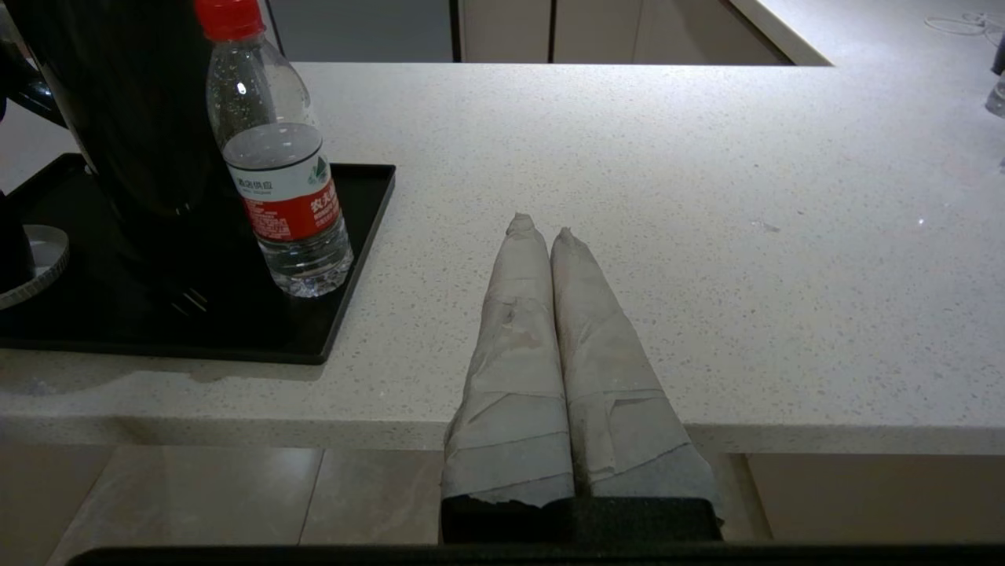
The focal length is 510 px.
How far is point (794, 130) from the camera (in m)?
0.61
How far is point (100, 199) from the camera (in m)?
0.50
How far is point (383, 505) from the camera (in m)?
1.07
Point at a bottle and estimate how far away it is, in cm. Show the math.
Position in the image: (263, 123)
Opposite edges: (223, 158), (318, 129)
Size in the image = sqrt((318 - 223)^2 + (158 - 129)^2) = 99 px
Actual size ≈ 6.2 cm
Distance = focal length * actual size / size in the image = 510 * 6.2 / 99 = 31.9 cm
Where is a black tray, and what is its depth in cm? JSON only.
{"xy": [106, 313], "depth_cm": 39.1}
